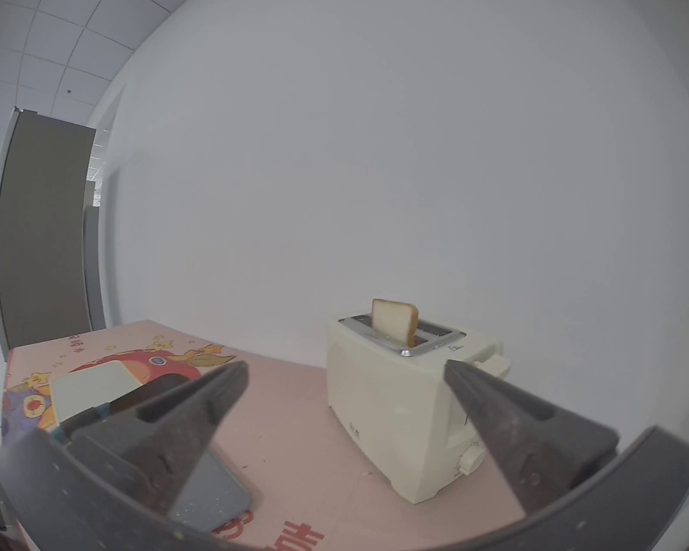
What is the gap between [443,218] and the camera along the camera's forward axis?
36.6 centimetres

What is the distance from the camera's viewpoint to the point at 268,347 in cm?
50.7

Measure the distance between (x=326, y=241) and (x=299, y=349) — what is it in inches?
9.33

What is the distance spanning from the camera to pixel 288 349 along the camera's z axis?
1.574 ft

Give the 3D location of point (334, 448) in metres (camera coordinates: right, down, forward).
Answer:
(-0.013, 0.220, 0.243)

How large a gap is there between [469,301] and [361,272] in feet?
0.686

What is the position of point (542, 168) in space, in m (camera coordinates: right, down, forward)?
(0.335, -0.173, 0.267)

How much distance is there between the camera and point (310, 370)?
427 mm

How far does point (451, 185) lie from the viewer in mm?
352

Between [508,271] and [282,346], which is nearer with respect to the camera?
[508,271]

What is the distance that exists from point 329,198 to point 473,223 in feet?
0.901

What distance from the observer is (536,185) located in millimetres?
279

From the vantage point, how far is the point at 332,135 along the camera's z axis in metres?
0.415

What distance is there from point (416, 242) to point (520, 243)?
184 mm

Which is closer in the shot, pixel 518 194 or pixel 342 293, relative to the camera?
pixel 518 194

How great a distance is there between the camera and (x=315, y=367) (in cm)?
43.6

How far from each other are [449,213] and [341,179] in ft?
0.714

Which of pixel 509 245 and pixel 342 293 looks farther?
pixel 342 293

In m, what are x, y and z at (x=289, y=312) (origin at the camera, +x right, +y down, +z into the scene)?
(-0.119, 0.081, 0.476)

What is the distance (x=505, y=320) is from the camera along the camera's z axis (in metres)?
0.345

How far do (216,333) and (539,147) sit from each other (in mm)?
865
